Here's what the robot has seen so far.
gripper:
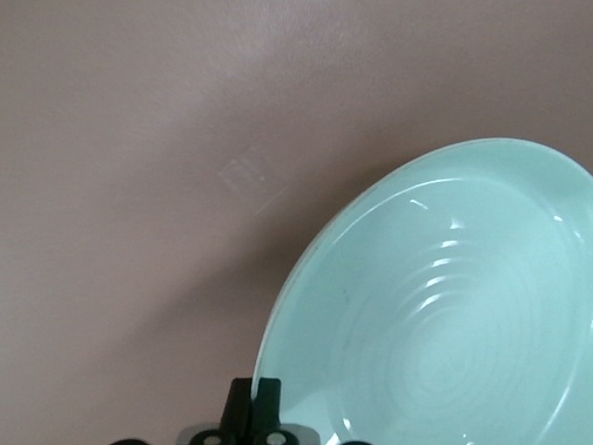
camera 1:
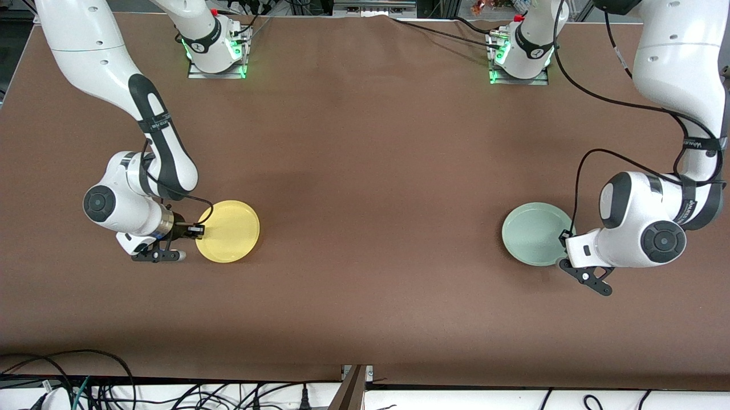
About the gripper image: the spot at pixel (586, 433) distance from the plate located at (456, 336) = 83 millimetres
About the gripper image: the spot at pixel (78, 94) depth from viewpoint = 214 millimetres
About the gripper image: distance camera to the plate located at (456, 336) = 190 millimetres
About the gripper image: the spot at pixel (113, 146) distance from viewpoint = 222 millimetres
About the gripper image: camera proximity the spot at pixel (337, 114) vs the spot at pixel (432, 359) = The spot at pixel (432, 359)
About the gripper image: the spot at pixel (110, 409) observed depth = 266 millimetres
